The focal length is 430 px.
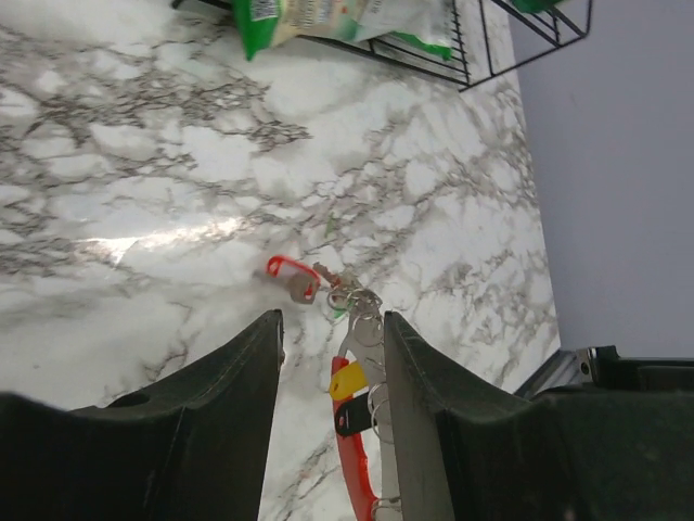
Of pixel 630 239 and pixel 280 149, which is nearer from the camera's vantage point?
pixel 280 149

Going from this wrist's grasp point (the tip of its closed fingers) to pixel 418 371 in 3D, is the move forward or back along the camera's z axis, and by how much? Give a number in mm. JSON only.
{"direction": "back", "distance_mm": 58}

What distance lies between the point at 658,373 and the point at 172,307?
0.270 meters

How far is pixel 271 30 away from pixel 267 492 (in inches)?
13.50

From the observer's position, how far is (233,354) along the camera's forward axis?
10.1cm

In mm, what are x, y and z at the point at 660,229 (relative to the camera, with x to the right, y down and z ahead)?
(530, -62, 716)

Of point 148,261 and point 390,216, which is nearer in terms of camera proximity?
point 148,261

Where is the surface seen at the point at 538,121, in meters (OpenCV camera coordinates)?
(0.363, -0.278, 0.811)

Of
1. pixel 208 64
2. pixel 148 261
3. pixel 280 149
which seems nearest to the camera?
pixel 148 261

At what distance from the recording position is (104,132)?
264 mm

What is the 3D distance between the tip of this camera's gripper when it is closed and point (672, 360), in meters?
0.146

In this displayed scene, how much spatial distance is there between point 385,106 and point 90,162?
0.319m

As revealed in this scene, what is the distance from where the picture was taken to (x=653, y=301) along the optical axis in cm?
74.4

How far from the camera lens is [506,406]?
0.235 ft

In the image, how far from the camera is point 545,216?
32.81 inches

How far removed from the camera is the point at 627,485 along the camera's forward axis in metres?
0.030

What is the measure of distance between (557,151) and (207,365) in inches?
33.75

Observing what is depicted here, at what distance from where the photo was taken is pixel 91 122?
0.259 meters

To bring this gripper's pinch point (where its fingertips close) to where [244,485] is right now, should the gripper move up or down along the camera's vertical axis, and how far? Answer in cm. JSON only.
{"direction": "down", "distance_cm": 3.0}

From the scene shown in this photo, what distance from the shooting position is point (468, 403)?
0.072 meters

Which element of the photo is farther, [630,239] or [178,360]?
[630,239]

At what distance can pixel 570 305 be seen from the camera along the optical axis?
2.749ft

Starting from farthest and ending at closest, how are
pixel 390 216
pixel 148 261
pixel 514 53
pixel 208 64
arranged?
pixel 514 53, pixel 390 216, pixel 208 64, pixel 148 261

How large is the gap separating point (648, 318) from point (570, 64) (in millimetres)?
478

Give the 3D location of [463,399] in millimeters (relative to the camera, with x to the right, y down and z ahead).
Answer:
(20, 23, 74)

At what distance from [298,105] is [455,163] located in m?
0.277

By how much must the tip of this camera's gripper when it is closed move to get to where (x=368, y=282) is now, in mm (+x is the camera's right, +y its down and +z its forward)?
(25, -2, 281)
